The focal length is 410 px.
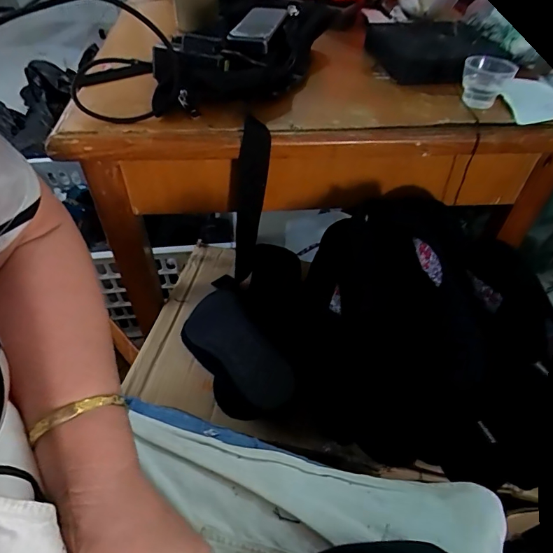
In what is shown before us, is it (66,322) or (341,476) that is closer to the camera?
(66,322)

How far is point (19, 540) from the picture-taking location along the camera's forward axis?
0.561 feet

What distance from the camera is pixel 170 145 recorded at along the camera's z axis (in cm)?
42.4

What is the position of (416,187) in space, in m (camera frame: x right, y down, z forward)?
(0.178, -0.113, 0.518)

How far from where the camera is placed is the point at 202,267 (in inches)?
27.21

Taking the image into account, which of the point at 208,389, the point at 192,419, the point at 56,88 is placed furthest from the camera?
the point at 56,88

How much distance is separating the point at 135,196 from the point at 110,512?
0.357 metres

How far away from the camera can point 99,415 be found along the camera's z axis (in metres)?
0.249

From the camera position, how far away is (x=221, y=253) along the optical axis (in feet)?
2.308

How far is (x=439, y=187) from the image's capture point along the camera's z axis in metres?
0.510

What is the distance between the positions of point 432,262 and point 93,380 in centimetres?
34.3

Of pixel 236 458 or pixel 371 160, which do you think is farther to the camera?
pixel 371 160

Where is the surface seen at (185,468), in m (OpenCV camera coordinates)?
(-0.074, 0.155, 0.327)

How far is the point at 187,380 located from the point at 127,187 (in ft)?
0.865

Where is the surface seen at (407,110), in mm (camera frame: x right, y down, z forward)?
(151, -190, 467)

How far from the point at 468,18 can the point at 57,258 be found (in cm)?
64.6

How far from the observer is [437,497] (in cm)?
33.0

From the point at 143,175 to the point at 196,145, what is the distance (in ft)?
0.249

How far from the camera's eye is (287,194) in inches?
19.76

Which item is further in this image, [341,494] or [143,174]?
[143,174]

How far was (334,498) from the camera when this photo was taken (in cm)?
31.4

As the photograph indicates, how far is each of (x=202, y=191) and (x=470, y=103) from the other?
0.343m

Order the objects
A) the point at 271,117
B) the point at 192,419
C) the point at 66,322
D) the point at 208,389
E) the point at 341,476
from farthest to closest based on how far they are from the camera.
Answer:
the point at 208,389
the point at 271,117
the point at 192,419
the point at 341,476
the point at 66,322
